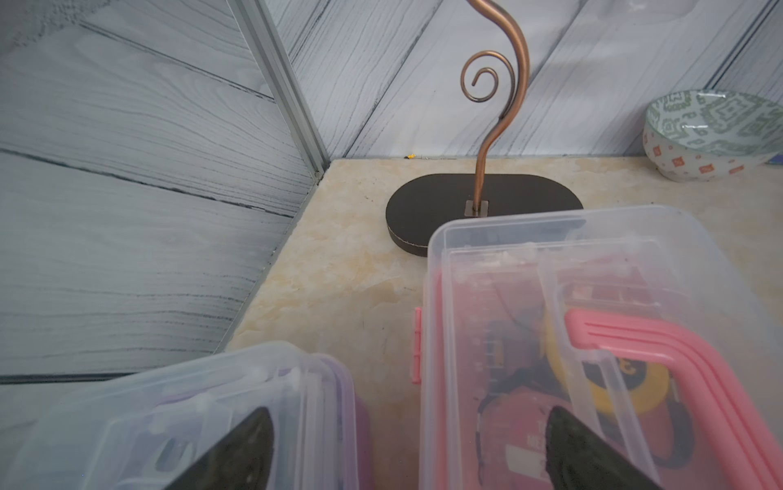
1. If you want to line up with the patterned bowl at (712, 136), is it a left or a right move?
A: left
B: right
B
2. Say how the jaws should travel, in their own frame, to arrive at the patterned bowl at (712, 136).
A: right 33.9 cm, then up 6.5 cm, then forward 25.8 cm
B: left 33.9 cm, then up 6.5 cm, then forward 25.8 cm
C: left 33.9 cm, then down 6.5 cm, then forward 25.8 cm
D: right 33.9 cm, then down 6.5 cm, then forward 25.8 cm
A
